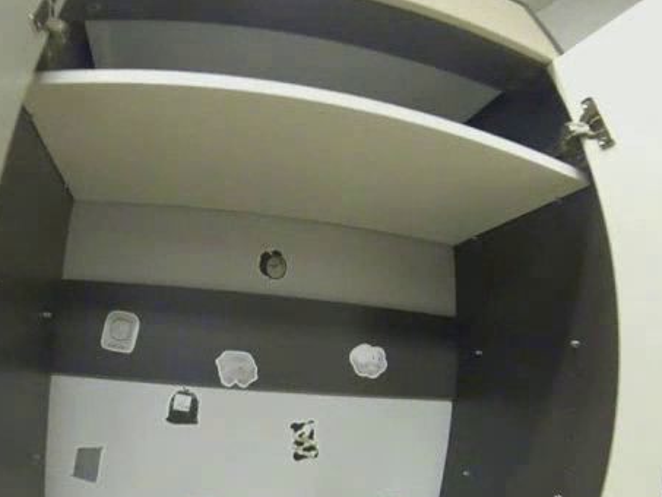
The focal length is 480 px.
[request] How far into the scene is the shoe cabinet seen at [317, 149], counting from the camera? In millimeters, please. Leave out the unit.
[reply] 412
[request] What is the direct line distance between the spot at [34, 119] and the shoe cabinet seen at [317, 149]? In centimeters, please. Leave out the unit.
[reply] 24.0
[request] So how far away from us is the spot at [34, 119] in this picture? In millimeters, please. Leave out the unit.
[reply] 318
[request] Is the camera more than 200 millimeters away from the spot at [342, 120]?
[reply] Yep
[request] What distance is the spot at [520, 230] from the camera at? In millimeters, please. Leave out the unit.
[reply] 509
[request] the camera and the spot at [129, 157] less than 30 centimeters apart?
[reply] Nope
